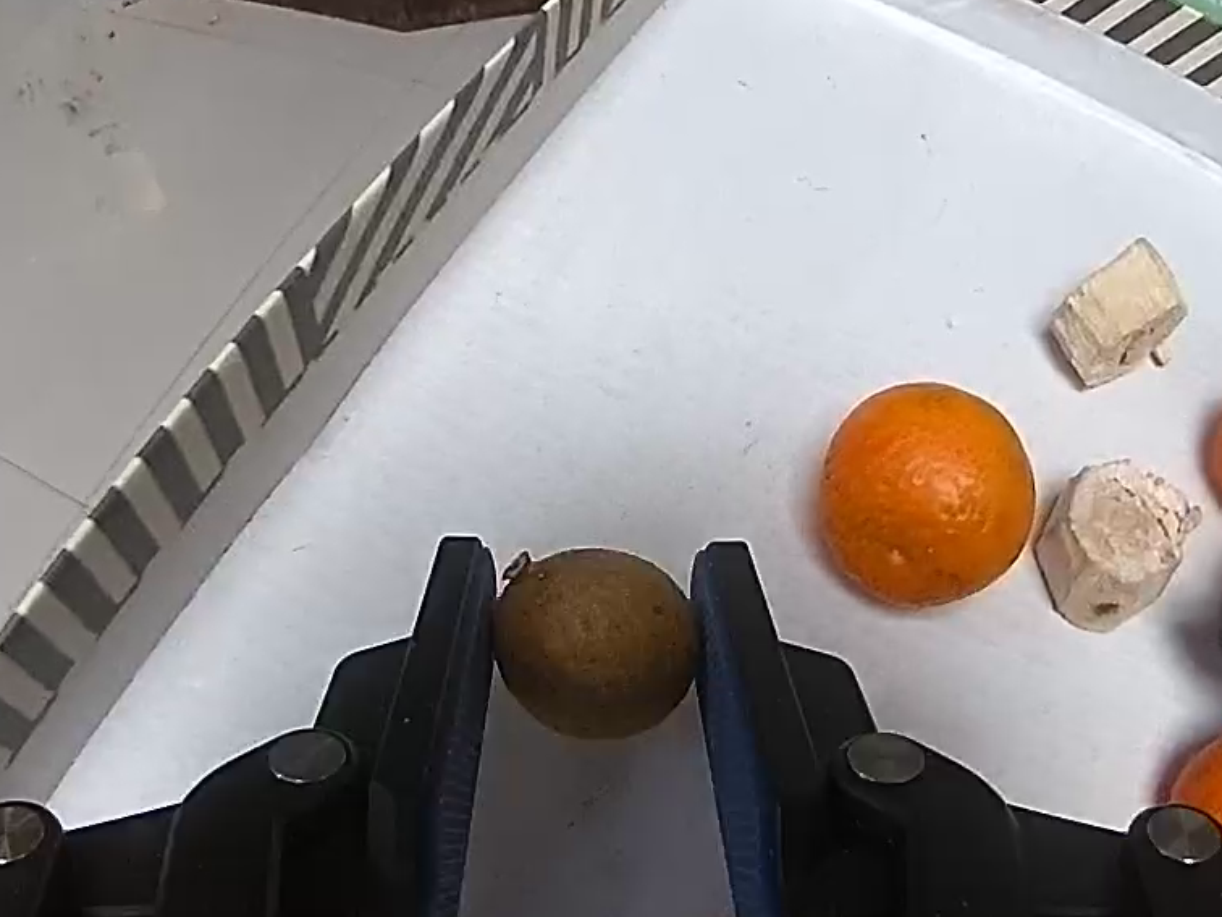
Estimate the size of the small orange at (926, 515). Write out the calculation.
Physical span ≈ 3.3 cm
Edges: (926, 382), (926, 604)
Apparent span = 604 - 382 = 222 px
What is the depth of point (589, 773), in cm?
13.3
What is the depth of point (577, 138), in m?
0.207
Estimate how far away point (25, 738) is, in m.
0.106
